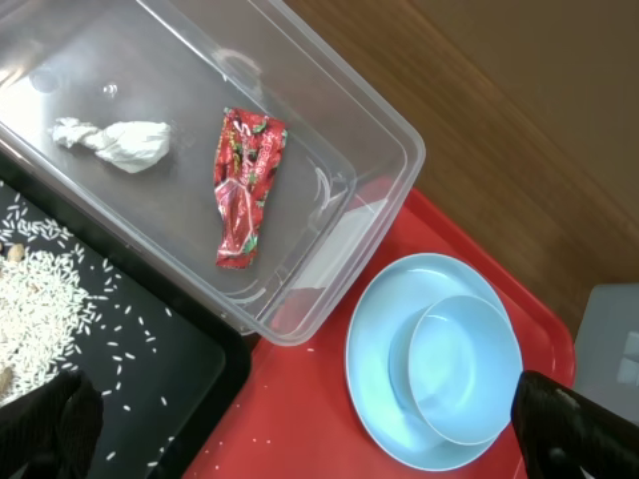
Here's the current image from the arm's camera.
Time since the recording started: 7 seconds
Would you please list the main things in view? In view are a clear plastic container, a crumpled white item, a red wrapper, a black tray with white grains, a red tray, a light blue plate and bowl, a grey object at the right edge, and dark gripper fingers.
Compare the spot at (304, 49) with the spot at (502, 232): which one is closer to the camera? spot at (304, 49)
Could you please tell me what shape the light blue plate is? The light blue plate is round.
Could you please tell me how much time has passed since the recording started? 7 seconds
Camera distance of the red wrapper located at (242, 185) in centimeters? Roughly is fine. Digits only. 35
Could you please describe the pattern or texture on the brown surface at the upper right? The brown surface has a streaky wood-grain pattern.
